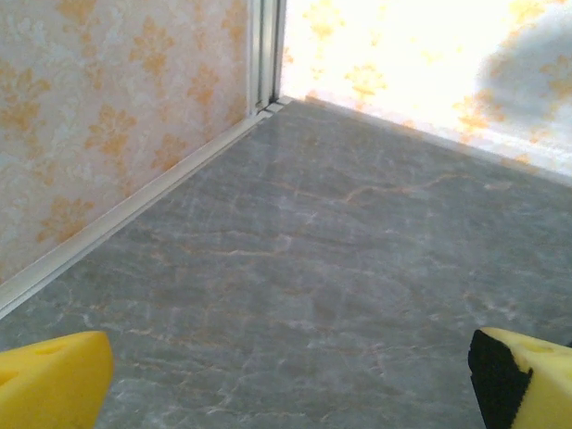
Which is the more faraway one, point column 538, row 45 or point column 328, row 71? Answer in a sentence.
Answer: Point column 328, row 71 is farther.
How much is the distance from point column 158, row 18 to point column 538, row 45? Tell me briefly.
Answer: About 387 mm, straight-line.
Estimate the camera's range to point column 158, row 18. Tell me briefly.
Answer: Looks like 348 mm.
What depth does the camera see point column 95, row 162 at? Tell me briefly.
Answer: Roughly 346 mm.
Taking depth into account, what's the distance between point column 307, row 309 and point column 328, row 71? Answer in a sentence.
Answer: I'd say 364 mm.
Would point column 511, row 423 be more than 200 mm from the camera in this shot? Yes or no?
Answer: No
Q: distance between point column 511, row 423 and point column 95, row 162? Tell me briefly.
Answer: Looks like 366 mm.
